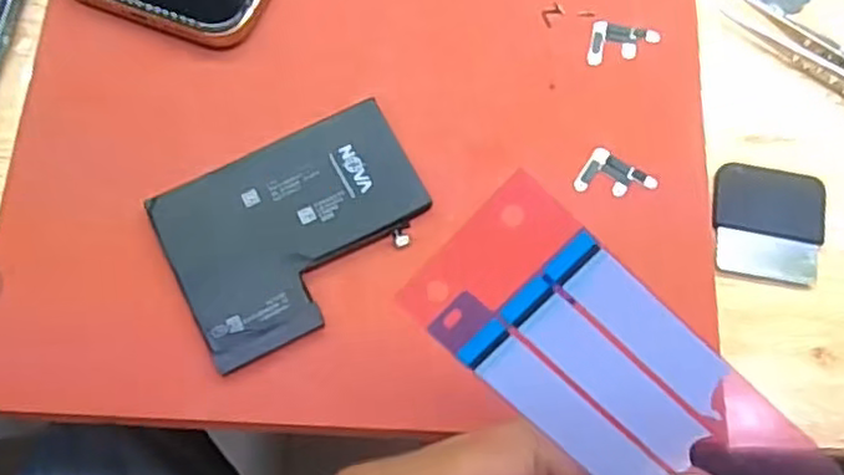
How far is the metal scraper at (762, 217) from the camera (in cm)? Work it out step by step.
Edge pixels: (769, 168), (769, 280)
Real size ≈ 4.1 cm
Apparent size = 280 - 168 = 112 px
Focal length ≈ 760 px
Distance from the camera = focal length * real size / apparent size = 760 * 4.1 / 112 = 27.8 cm
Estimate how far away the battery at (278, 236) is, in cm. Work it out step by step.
Edge pixels: (181, 290), (420, 178)
Real size ≈ 9.0 cm
Apparent size = sqrt((420 - 181)^2 + (290 - 178)^2) = 264 px
Distance from the camera = focal length * real size / apparent size = 760 * 9.0 / 264 = 25.9 cm
